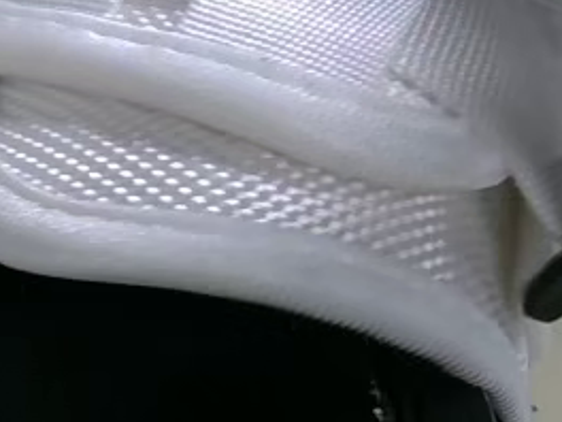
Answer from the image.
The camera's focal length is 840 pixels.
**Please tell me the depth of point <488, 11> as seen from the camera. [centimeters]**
8.7 cm.

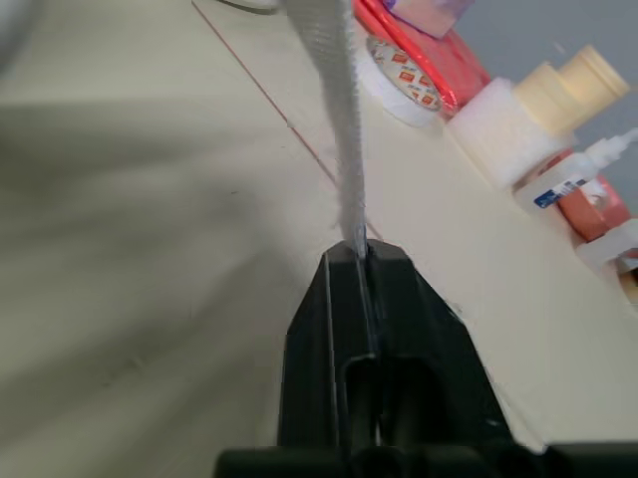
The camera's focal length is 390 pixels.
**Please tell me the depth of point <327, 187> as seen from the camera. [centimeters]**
21.6 cm.

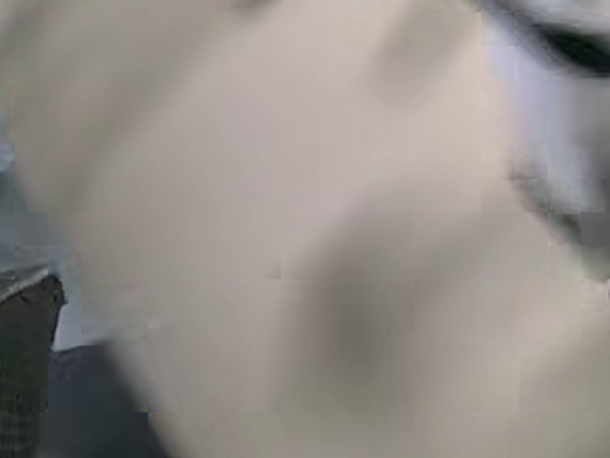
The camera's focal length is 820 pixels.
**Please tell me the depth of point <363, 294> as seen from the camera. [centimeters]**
17.9 cm.

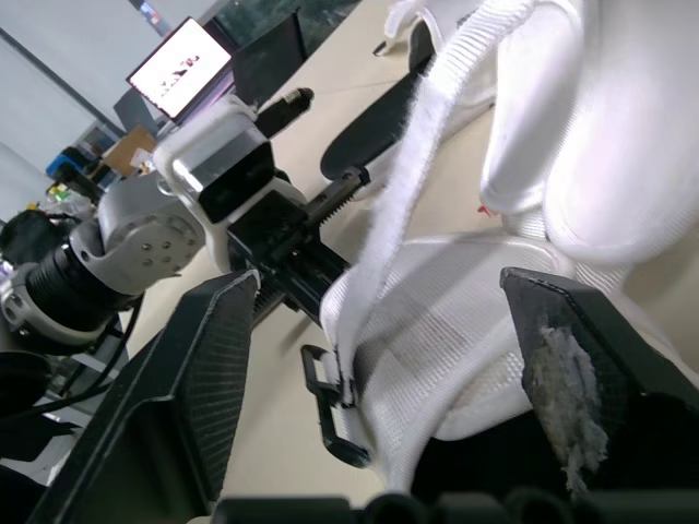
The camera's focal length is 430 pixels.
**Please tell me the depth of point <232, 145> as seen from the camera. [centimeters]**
18.2 cm.

